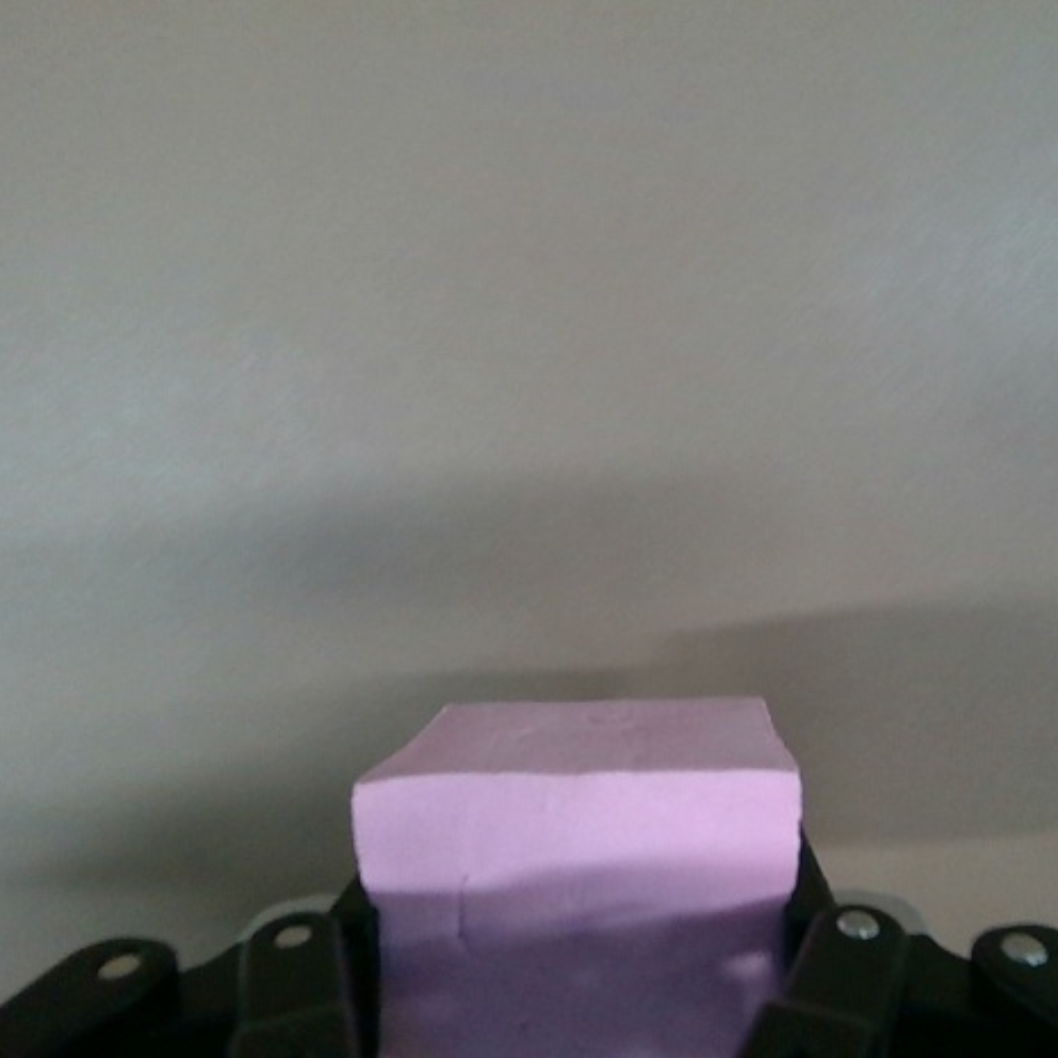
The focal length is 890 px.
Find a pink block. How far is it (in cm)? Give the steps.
Position in the image: (578, 865)
Opposite edges: (361, 877), (794, 877)
Apparent size = 794 − 361 = 433 px
True size ≈ 5.9 cm
Distance from the camera = focal length × true size / apparent size = 890 × 5.9 / 433 = 12.1 cm
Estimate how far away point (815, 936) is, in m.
0.111
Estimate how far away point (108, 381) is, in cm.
24.5
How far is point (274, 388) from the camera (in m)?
0.240
